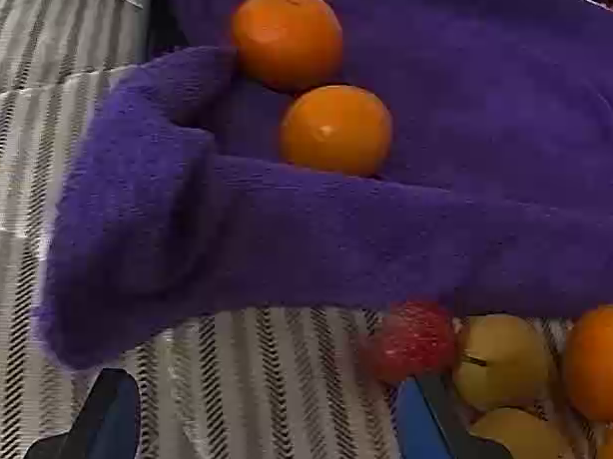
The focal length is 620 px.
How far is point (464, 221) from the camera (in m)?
0.157
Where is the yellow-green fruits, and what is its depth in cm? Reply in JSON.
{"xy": [499, 359], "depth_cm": 14.5}
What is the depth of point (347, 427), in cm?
14.5
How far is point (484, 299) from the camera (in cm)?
17.3
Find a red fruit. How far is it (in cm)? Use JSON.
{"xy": [409, 339], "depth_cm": 14.7}
